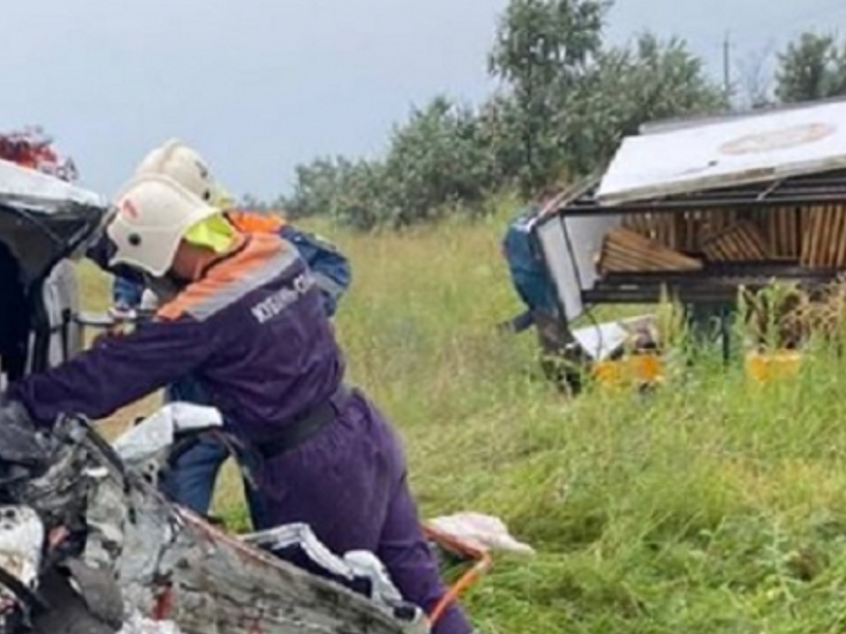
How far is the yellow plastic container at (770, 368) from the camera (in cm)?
756.2
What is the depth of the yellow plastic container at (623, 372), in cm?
837.5
